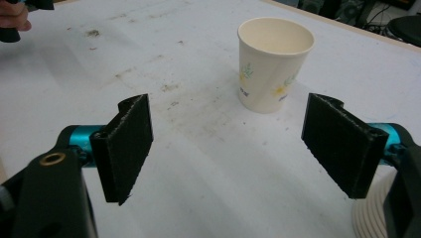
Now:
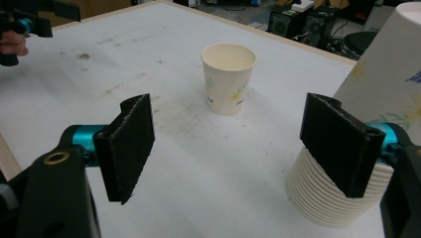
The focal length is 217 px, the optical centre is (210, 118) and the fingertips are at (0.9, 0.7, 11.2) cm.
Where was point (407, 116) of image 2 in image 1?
out of view
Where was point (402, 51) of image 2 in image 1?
out of view
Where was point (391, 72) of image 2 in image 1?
out of view
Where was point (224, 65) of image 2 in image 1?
[271, 47]
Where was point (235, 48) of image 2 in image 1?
[285, 24]
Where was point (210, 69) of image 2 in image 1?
[250, 52]
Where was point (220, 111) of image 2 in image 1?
[256, 108]
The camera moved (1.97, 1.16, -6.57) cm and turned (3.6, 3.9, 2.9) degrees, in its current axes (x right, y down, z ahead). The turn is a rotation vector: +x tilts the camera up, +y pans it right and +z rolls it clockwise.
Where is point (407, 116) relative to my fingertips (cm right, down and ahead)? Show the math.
Match in image 1: out of view, so can't triangulate
Depth ≈ 11.4 cm
Right of the camera ≈ 10.5 cm
Down from the camera ≈ -0.1 cm
Offset = (right, down, depth) - fingertips = (10.5, -0.1, 11.4) - (0.9, 0.7, 11.2) = (9.6, -0.8, 0.2) cm
Between the fingers? no
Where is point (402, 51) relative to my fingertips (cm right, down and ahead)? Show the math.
Match in image 1: out of view, so can't triangulate
Depth ≈ 10.6 cm
Right of the camera = (x - centre x) * depth / focal length = (402 - 210) * 10.6 / 217 = 9.4 cm
Down from the camera = (y - centre y) * depth / focal length = (51 - 118) * 10.6 / 217 = -3.3 cm
Offset = (right, down, depth) - fingertips = (9.4, -3.3, 10.6) - (0.9, 0.7, 11.2) = (8.5, -4.0, -0.6) cm
Between the fingers? no
